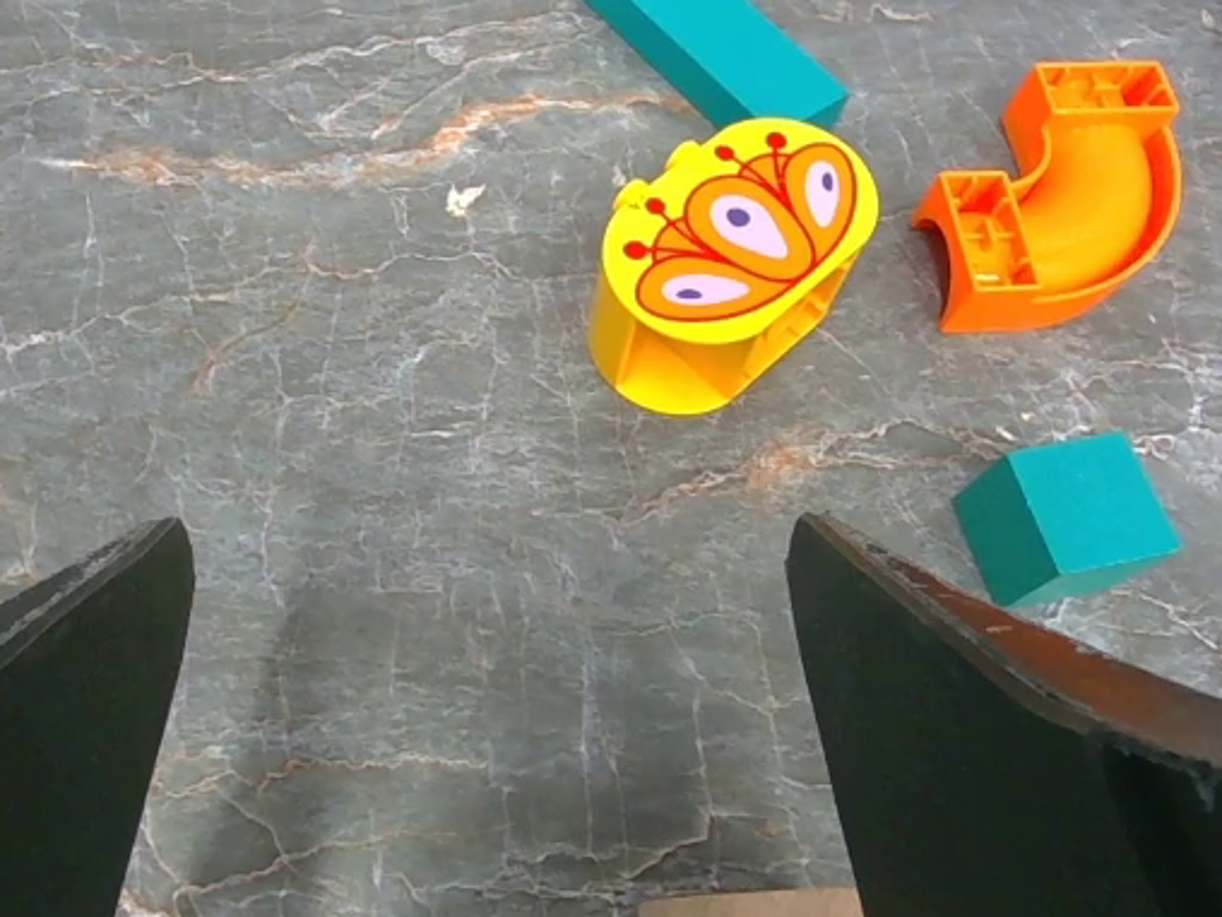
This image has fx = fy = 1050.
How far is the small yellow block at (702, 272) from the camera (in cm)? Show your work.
True size: about 6.8 cm
Endpoints: (597, 365), (845, 147)
Size in the image = sqrt((845 - 597)^2 + (365 - 147)^2) = 330 px
Distance from the camera = focal length * true size / size in the image = 1050 * 6.8 / 330 = 21.6 cm
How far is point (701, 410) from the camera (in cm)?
22.3
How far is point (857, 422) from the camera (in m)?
0.22
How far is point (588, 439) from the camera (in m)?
0.22
